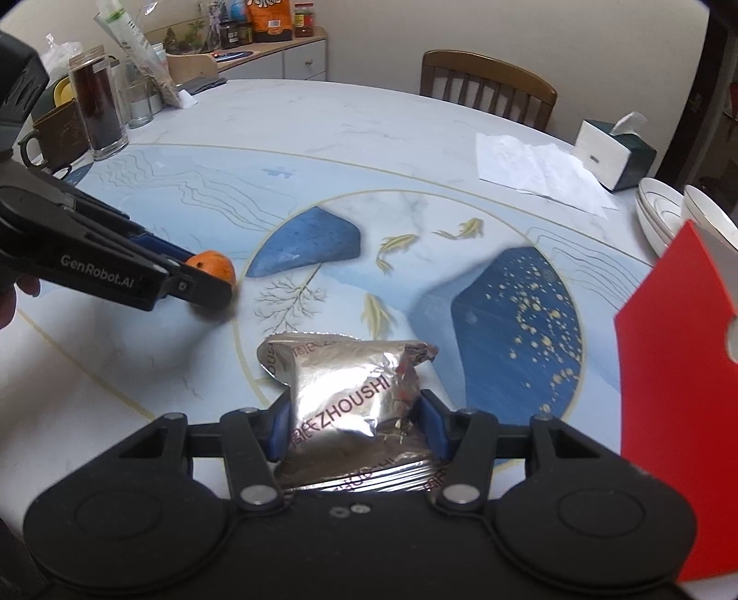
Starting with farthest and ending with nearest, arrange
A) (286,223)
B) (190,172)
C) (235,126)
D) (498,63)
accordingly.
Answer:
(498,63) → (235,126) → (190,172) → (286,223)

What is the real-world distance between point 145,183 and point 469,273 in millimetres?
354

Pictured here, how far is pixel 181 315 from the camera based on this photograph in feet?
0.69

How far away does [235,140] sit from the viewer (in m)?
0.37

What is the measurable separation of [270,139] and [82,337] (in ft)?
1.01

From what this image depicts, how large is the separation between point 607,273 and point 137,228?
1.255ft

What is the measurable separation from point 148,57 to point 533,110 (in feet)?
3.48

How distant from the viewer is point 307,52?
34.84 inches

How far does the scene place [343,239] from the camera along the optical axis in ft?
0.85

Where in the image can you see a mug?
[63,137]

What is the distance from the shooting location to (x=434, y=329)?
0.21 metres

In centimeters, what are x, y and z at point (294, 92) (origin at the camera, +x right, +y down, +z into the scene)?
(-11.7, -39.0, 50.2)

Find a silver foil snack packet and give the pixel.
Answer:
(351, 393)

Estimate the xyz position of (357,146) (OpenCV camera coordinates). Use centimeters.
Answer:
(-0.5, -19.4, 36.3)

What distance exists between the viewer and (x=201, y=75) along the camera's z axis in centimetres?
58.4

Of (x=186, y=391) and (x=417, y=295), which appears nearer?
(x=186, y=391)

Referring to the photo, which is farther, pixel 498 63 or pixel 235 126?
pixel 498 63

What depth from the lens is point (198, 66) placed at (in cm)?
57.0

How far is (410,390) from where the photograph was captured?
0.421ft
